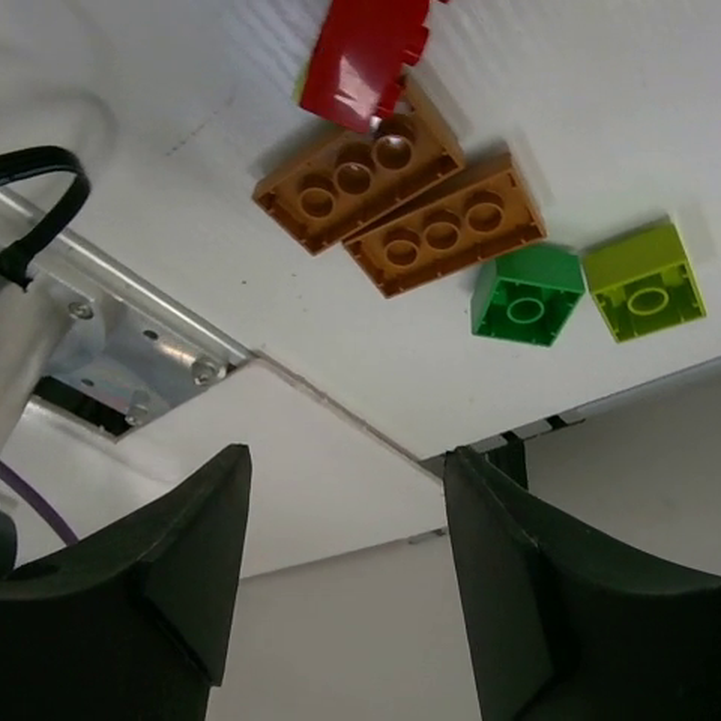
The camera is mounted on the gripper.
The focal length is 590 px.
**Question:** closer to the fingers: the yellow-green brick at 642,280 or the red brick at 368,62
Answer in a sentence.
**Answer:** Of the two candidates, the yellow-green brick at 642,280 and the red brick at 368,62, the one nearest the TCP is the red brick.

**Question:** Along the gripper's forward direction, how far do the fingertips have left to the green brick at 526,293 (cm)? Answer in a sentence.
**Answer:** Projected onto the approach axis, the distance from the fingertips to the green brick at 526,293 comes to 7.4 centimetres.

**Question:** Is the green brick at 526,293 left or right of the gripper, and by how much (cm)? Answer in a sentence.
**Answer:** Laterally, the green brick at 526,293 lies away from the gripper tips by 6.3 centimetres right.

